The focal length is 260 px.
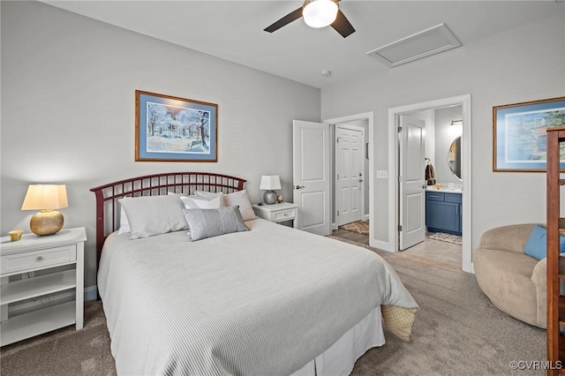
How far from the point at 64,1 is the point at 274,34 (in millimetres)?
1958

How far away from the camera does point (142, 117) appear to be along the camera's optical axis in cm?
290

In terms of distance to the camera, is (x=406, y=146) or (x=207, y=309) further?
(x=406, y=146)

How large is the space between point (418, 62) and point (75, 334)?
4.79m

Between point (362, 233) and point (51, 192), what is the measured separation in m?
4.64

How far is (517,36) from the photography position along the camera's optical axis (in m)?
2.82

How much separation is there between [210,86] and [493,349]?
3.83 metres

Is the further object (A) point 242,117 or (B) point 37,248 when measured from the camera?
(A) point 242,117

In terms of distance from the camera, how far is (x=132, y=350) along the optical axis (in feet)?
3.92

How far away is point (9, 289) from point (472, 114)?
4835 mm

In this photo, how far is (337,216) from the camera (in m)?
5.51

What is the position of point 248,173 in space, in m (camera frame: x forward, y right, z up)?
(3.86, -0.50, 0.22)

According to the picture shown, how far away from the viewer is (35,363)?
1737mm

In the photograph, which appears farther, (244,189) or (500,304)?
(244,189)

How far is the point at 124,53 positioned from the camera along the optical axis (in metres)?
2.79

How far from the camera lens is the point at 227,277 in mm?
1523

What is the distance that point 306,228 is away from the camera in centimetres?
447

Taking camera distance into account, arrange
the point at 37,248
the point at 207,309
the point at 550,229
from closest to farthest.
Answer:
1. the point at 207,309
2. the point at 550,229
3. the point at 37,248

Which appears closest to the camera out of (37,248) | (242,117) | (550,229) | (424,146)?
(550,229)

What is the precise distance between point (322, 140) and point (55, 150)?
3668mm

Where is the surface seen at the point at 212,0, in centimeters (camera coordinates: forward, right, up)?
(234, -63, 168)

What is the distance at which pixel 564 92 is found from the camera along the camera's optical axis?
8.52ft

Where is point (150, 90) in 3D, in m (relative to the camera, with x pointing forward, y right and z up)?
(2.96, -1.50, 1.11)
